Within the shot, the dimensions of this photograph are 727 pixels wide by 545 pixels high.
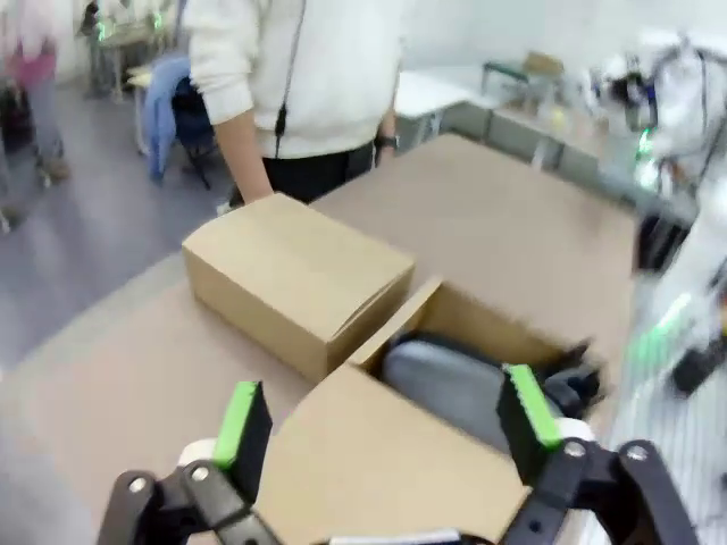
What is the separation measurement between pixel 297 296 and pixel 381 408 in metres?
0.15

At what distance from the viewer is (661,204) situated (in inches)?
56.39

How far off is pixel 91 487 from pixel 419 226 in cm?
64.2

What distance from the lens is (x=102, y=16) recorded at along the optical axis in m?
2.74

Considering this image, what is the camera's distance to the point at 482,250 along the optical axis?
704 mm

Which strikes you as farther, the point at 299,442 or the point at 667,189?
the point at 667,189

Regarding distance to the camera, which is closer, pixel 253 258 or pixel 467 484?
pixel 467 484

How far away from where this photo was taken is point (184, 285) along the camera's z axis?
549 mm

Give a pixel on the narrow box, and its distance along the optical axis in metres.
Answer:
(297, 273), 0.463 metres

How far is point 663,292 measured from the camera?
80.3cm

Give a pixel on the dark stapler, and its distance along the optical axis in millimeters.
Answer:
(566,384), 391 millimeters

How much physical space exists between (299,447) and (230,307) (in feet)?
0.74

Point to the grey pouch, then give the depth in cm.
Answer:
(449,386), 40.8 cm

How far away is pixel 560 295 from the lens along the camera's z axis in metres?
0.63

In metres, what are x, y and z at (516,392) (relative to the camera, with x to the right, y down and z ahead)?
(0.047, 0.035, 0.119)

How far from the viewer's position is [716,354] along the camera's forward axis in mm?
618

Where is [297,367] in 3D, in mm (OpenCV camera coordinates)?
(-76, 101, 460)

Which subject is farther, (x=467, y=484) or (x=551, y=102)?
(x=551, y=102)

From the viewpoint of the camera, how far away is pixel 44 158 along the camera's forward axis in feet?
6.50

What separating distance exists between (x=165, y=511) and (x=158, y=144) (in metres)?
2.22
